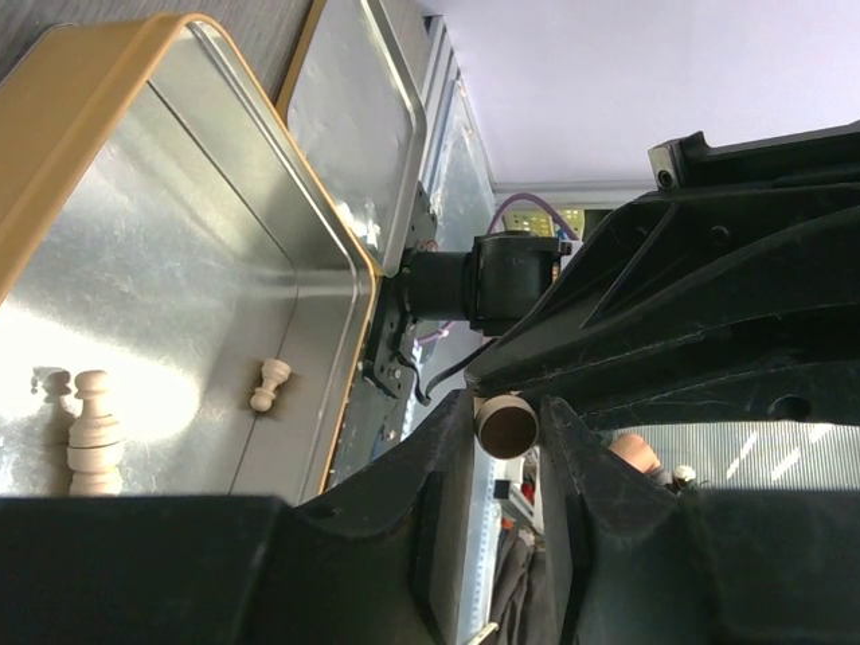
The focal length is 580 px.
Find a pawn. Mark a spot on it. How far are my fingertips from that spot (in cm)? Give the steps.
Where the fingertips would meet: pixel (500, 395), depth ≈ 14.9 cm
Pawn: pixel (277, 370), depth ≈ 32.3 cm
Ahead = object depth − fingertip depth = 32.3 − 14.9 = 17.4 cm
Right of the fingertips ≈ -12.8 cm
Down from the fingertips ≈ 0.8 cm
Distance = √(ahead² + right² + down²) = √(17.4² + (-12.8)² + 0.8²) = 21.6 cm
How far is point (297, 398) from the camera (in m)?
0.329
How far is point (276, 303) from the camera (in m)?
0.343
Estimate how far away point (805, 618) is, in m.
0.030
